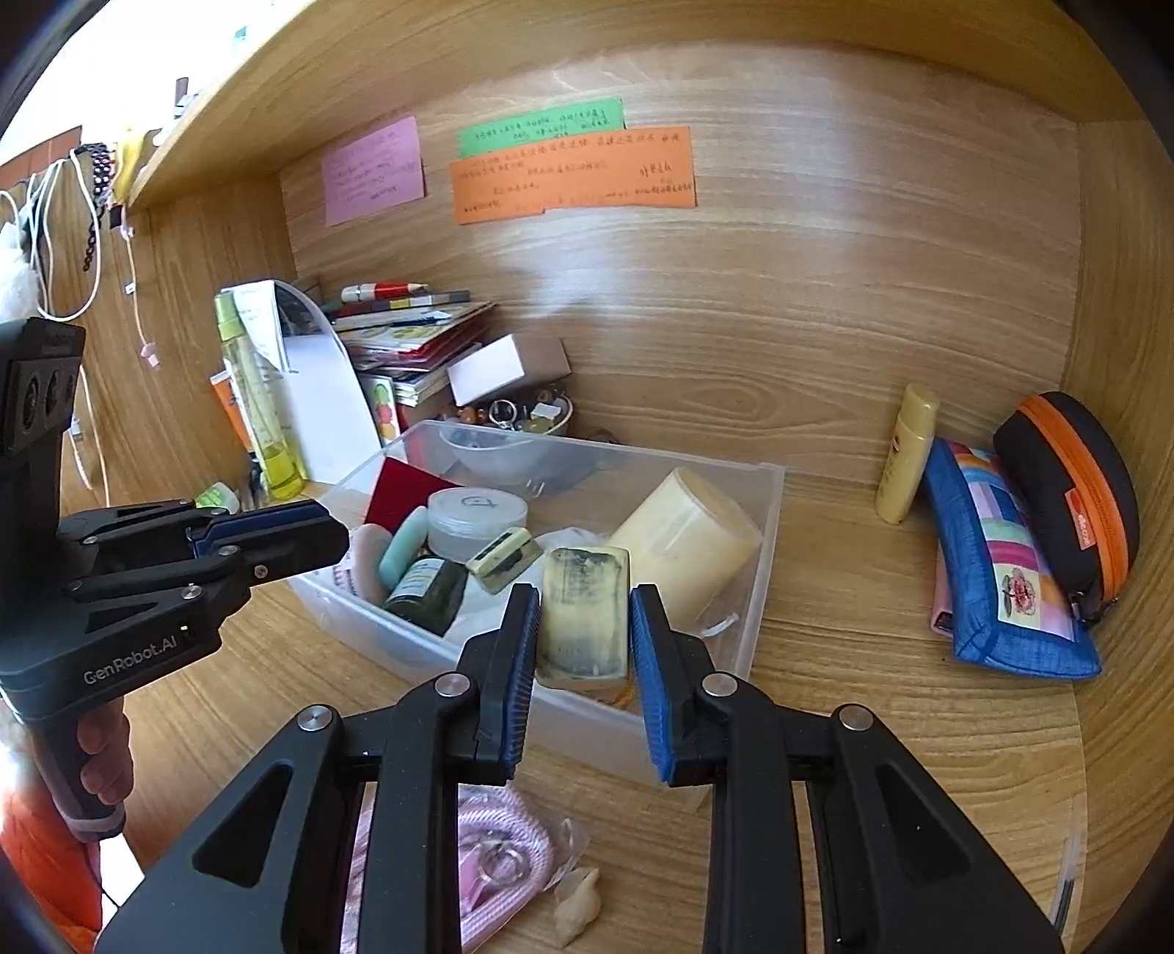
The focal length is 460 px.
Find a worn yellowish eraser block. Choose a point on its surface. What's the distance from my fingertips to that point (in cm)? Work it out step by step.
Where the fingertips would meet: pixel (583, 614), depth ≈ 12.9 cm
Worn yellowish eraser block: pixel (585, 624), depth ≈ 11.6 cm
Ahead = object depth − fingertip depth = 11.6 − 12.9 = -1.3 cm
Right of the fingertips ≈ 0.1 cm
Down from the fingertips ≈ -0.1 cm
Total distance = √(ahead² + right² + down²) = √((-1.3)² + 0.1² + (-0.1)²) = 1.3 cm
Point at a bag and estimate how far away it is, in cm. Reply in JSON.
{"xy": [500, 859], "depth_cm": 13.0}
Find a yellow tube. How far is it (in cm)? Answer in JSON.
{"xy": [907, 456], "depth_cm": 25.5}
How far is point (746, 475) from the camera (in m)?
0.238
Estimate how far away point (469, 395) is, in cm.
34.7
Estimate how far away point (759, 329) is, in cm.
30.5
